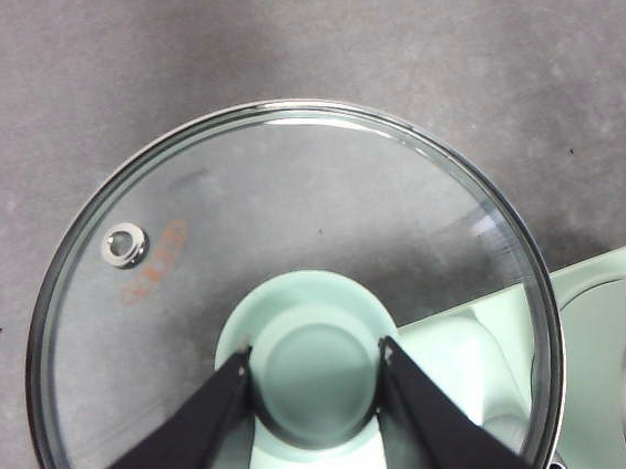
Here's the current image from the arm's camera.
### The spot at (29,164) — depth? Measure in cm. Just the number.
37.1

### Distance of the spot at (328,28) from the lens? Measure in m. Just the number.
0.421

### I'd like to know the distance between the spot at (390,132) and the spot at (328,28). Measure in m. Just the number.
0.285

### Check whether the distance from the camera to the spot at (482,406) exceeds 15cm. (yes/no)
Yes

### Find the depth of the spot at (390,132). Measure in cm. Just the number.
17.1

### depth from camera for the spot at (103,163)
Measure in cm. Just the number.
37.7

